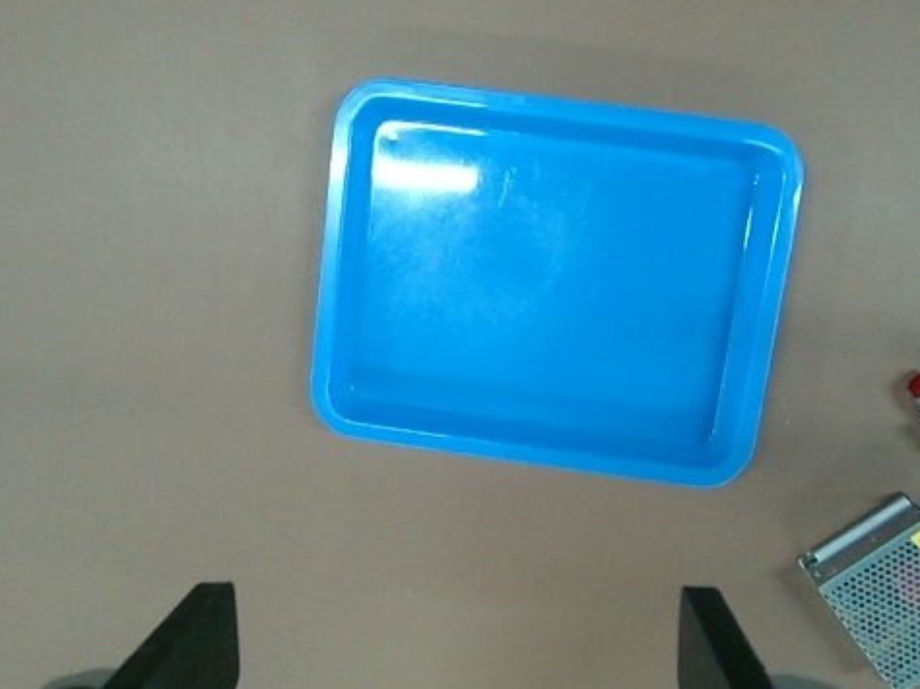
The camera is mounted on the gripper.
- the blue tray at (552, 272) how wide
Report lengths in inches.
- About 13 inches.
